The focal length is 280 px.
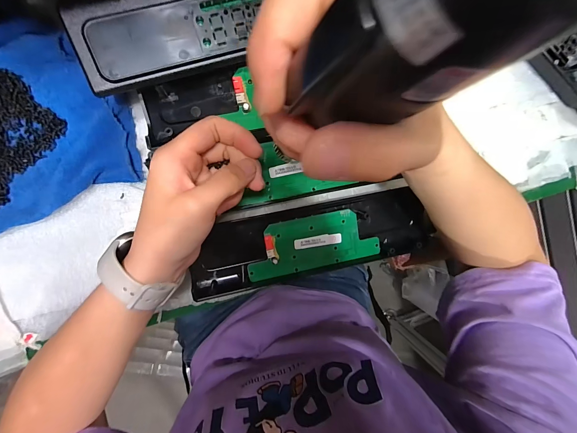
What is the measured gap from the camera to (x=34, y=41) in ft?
0.74

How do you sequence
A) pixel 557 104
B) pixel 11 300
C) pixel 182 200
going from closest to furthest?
pixel 182 200 → pixel 11 300 → pixel 557 104

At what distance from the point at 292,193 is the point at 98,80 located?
0.575 ft

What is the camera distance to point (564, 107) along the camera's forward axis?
1.049ft

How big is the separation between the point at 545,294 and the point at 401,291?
37.58 inches

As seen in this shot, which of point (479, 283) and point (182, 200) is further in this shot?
point (479, 283)

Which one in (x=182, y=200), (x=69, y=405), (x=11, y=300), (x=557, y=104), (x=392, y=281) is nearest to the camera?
(x=182, y=200)

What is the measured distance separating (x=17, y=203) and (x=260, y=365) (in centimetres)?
29.4

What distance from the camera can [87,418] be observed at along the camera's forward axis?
0.830 ft

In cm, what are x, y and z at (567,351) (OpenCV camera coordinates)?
(20.8, 10.1, 20.9)

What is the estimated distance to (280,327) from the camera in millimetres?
389

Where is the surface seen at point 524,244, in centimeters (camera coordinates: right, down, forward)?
(21.0, 2.5, 24.9)

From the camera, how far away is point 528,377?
0.657 ft

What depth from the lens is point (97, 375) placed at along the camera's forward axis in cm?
23.2

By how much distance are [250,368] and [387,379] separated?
164 mm

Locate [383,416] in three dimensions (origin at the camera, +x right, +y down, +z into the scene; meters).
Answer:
(0.075, 0.159, 0.222)

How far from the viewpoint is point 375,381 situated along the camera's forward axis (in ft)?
0.83

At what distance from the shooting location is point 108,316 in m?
0.20

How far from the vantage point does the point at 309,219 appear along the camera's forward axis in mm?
278

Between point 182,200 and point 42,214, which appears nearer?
point 182,200

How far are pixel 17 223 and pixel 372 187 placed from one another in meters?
0.33

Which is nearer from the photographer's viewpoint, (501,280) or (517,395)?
(517,395)

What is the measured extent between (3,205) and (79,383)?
0.541ft
